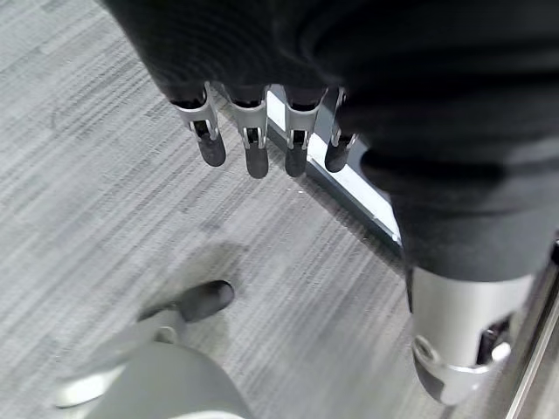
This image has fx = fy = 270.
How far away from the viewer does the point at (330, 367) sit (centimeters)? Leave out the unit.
59.1
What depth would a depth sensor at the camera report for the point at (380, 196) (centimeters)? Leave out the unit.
53.1
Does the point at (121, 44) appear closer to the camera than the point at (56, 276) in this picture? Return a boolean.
False
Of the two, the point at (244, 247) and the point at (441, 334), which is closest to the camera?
point at (441, 334)
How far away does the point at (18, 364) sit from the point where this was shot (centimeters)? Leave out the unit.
45.9
